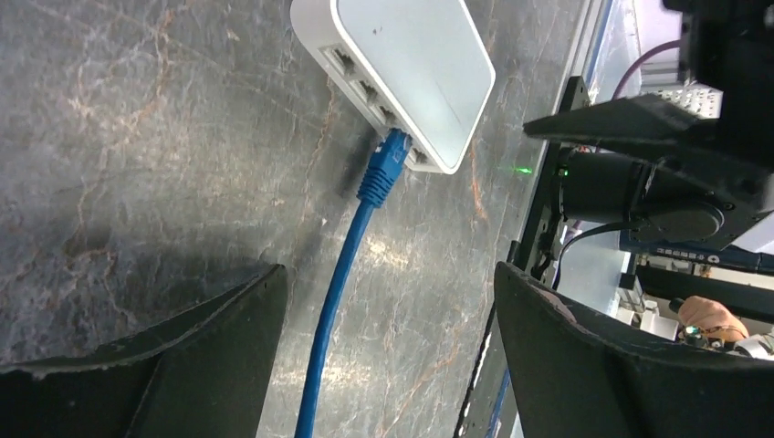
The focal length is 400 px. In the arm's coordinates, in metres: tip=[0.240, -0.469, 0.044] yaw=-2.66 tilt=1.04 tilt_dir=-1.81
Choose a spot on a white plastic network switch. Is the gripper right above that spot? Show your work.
White plastic network switch: at (399, 50)
Spot straight below the gripper: (349, 259)
Gap right in the image ≈ 0.017 m
Gap up in the image ≈ 0.082 m
Image right, in the arm's axes = (cos(yaw), sin(yaw)) = (cos(-2.66), sin(-2.66)) = (-0.886, -0.463)
Image up, in the arm's axes = (-sin(yaw), cos(yaw)) = (0.463, -0.886)
Move = gap right * image right + gap up * image up = 0.017 * (-0.886, -0.463) + 0.082 * (0.463, -0.886) = (0.023, -0.081) m
Target = tip + move = (0.240, -0.469) + (0.023, -0.081) = (0.263, -0.550) m
Distance to move = sqrt(0.023^2 + (-0.081)^2) = 0.084 m
Lined up (within 0.02 m)? 0.084 >= 0.02, so no
